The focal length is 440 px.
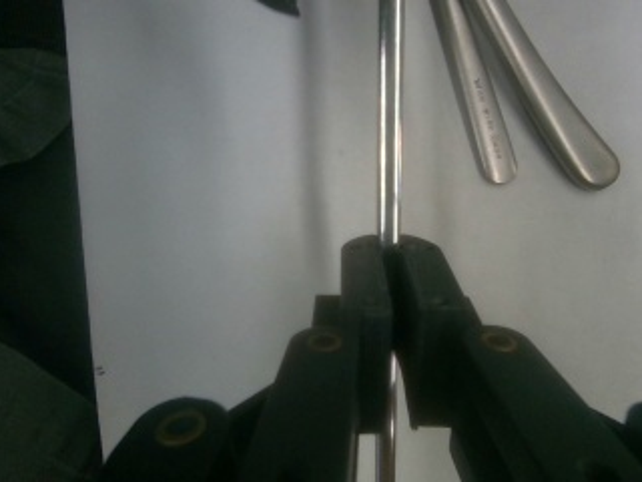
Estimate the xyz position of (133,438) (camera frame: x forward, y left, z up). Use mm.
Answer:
(54, 23, -24)

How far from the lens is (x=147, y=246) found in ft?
0.49

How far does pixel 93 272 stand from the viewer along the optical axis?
14.7 cm

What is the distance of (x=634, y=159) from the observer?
0.517 ft

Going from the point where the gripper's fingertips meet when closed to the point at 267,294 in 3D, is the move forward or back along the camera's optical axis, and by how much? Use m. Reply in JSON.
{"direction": "forward", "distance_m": 0.037}

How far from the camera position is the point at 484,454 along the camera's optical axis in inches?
2.38

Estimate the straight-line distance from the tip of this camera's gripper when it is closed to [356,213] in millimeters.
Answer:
43

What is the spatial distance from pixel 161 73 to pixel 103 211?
51mm

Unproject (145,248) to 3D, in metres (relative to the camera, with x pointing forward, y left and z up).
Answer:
(0.148, 0.058, -0.002)

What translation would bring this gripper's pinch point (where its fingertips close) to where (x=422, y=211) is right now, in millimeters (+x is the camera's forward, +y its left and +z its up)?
(41, -20, 17)

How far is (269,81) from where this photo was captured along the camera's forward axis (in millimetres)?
154

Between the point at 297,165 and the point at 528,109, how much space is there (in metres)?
0.09

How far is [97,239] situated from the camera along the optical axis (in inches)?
5.81

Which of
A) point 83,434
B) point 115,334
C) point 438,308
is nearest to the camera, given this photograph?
point 438,308

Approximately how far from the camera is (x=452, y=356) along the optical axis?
72 mm

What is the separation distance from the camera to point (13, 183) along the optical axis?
0.20m

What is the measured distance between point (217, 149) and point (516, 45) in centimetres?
11.3

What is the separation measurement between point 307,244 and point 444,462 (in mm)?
88

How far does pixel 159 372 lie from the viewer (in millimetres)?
145

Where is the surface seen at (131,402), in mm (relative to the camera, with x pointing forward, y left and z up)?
(144, 61, -52)

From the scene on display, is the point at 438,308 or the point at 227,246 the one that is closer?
the point at 438,308

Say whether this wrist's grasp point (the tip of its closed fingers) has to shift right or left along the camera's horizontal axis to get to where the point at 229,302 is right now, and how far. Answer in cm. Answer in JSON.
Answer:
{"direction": "left", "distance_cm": 4.6}

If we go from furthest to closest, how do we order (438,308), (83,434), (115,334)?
1. (83,434)
2. (115,334)
3. (438,308)

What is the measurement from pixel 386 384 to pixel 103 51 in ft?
0.48

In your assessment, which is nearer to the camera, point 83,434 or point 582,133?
point 582,133

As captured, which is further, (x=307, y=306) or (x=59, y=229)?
(x=59, y=229)

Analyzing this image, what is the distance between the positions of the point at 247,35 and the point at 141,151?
0.180ft
